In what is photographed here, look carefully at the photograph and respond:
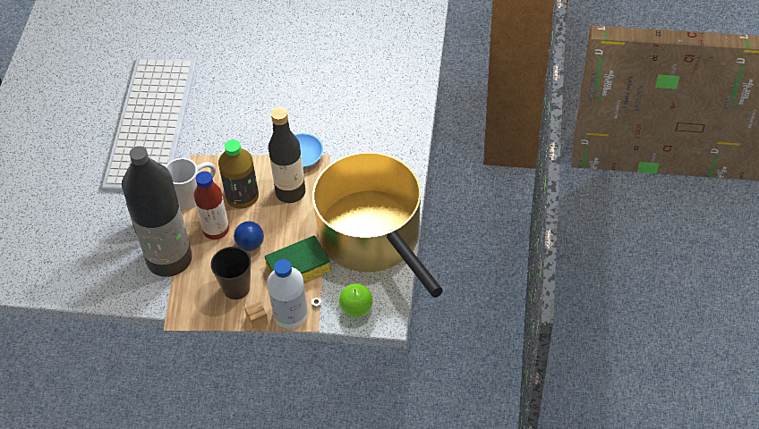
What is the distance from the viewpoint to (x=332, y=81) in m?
2.596

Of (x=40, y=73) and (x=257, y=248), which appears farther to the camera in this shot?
(x=40, y=73)

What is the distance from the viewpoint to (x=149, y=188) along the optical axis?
211.2cm

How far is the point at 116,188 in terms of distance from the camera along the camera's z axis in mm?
2424

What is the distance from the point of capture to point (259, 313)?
2214 mm

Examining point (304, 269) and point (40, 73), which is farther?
point (40, 73)

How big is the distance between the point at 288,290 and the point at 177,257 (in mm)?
258

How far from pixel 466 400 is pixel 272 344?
518mm

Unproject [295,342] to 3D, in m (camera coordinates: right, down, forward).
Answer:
(-0.214, 0.329, 3.141)

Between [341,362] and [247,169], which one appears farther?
[341,362]

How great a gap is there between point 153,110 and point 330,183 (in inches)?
17.74

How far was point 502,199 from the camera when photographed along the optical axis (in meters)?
3.398

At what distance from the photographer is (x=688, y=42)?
9.932 ft

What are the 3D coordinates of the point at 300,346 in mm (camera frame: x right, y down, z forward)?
(-202, 337, 3134)

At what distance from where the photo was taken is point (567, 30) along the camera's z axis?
12.419 feet

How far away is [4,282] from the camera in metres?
2.311

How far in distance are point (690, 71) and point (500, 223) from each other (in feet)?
2.125
